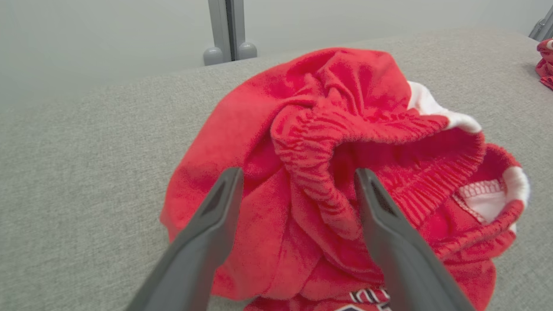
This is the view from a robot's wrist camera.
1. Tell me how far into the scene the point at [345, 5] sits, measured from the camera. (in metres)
approx. 0.595 m
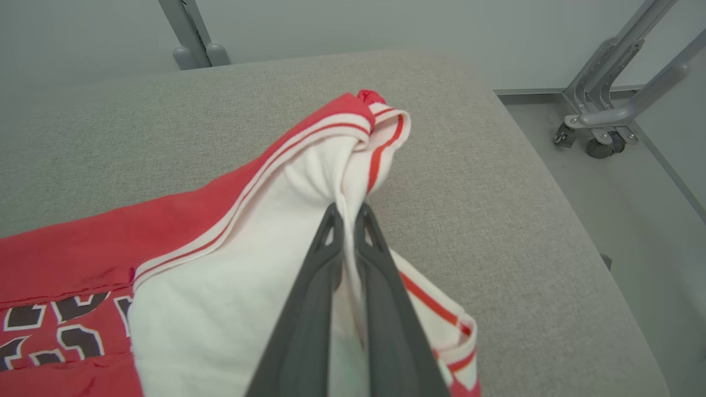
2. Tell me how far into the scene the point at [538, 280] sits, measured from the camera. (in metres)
approx. 0.203 m
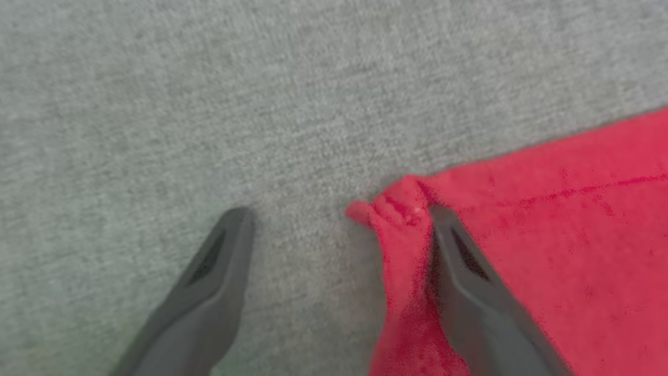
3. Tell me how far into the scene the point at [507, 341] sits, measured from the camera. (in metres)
approx. 0.069 m
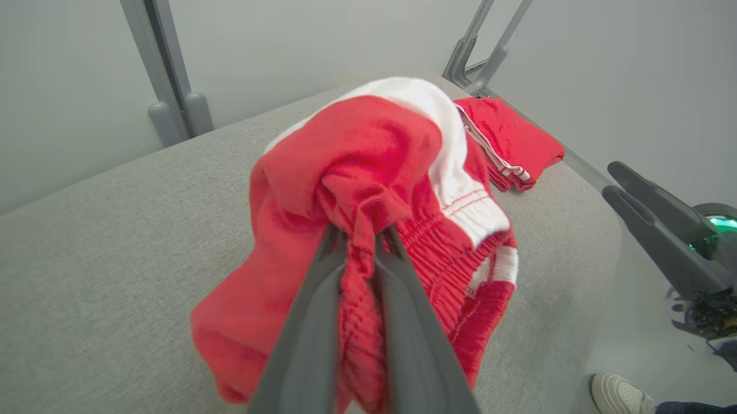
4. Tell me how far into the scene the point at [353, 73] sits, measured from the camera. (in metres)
approx. 0.805 m
